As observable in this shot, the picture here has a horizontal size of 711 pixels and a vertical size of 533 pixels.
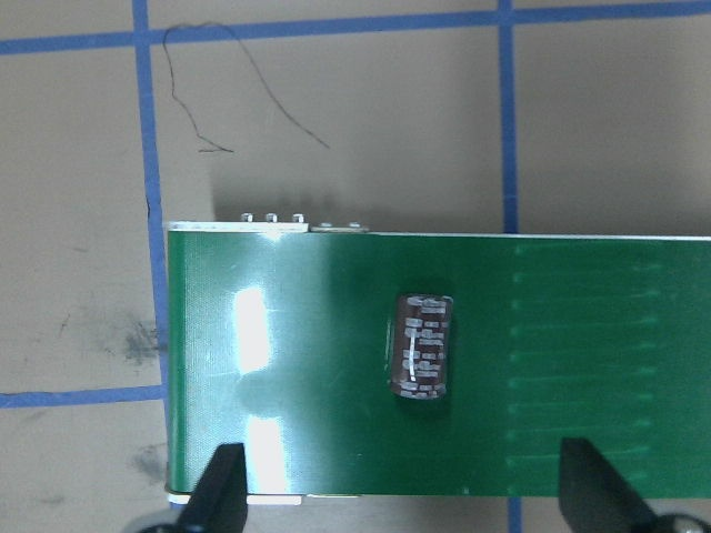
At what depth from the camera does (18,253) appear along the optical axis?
35.4cm

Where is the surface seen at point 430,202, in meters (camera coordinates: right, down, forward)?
(0.048, -0.043, 0.350)

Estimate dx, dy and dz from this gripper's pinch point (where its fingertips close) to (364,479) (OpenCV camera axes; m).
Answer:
(-0.009, 0.064, 0.134)

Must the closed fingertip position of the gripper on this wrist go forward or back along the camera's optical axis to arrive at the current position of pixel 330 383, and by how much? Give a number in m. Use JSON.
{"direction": "forward", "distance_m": 0.132}

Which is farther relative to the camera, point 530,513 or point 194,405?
point 530,513

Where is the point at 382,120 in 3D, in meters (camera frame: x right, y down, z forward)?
(0.015, -0.098, 0.346)

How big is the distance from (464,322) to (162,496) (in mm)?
253

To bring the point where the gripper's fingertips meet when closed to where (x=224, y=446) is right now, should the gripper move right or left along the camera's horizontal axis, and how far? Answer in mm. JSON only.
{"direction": "left", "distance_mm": 49}

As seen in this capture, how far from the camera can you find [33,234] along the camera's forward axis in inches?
13.90

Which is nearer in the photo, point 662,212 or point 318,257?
point 318,257

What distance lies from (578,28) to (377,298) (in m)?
0.228

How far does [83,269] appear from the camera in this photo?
35.5 cm

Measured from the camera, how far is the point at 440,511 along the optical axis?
369 millimetres

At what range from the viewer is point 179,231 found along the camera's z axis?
0.927ft

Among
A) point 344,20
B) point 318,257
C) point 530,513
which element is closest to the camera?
point 318,257

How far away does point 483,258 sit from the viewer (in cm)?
28.7

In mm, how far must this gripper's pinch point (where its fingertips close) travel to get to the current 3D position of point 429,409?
138

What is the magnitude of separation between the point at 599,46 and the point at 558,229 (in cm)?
12.4

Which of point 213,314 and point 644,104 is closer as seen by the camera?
point 213,314

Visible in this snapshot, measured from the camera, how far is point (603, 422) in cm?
29.4

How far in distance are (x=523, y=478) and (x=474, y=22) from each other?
28.8cm

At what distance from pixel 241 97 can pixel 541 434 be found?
28.4 cm

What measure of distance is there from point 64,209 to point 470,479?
1.037 feet

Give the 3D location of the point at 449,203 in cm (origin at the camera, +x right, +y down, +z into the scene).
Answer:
(6.1, -4.2, 35.0)

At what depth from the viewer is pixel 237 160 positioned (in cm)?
34.9

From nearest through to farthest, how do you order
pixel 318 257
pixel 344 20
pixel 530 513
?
pixel 318 257 → pixel 344 20 → pixel 530 513

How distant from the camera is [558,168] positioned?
34.8 centimetres
